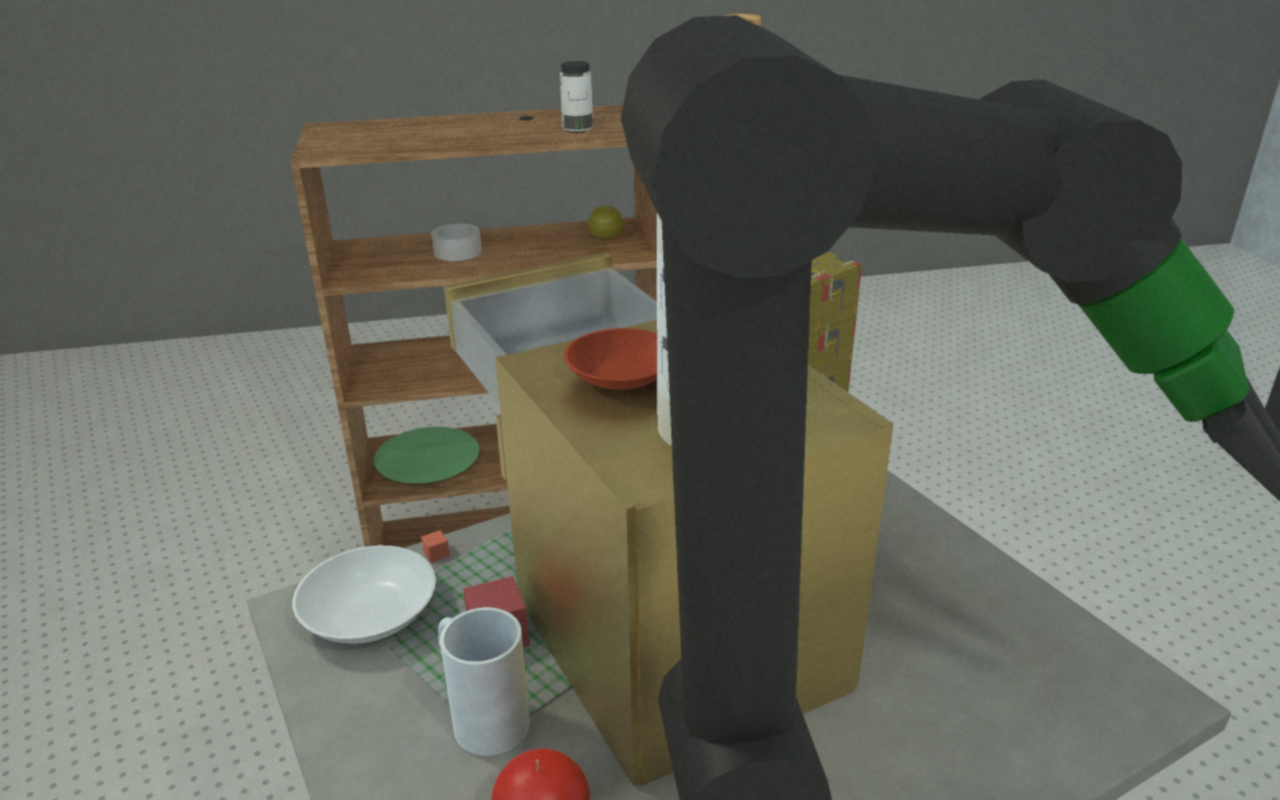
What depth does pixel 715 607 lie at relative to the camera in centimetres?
55.3

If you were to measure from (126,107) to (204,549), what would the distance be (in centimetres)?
163.4

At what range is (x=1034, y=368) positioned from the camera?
3421 mm

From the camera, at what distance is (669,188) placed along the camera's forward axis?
40.6cm

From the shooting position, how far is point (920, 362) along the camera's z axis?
3.471 metres

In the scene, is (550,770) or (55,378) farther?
(55,378)

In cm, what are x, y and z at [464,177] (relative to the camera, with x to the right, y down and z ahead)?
(-64.6, -81.9, 362.1)

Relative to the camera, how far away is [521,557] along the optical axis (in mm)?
1007

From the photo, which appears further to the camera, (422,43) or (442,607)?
(422,43)

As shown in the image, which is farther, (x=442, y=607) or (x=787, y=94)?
(x=442, y=607)

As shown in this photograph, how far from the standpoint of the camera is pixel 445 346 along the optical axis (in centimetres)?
239.6

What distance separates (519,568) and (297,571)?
1.698 m

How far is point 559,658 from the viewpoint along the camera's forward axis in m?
0.970

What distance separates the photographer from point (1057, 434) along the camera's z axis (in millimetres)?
3047

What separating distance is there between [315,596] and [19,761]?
143.9 centimetres

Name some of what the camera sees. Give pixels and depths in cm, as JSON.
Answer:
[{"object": "block", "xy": [435, 546], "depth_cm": 111.7}, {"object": "bowl", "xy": [614, 358], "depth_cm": 90.2}]

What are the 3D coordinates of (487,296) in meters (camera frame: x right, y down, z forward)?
(-0.172, -0.117, 1.113)

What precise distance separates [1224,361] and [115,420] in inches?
130.86
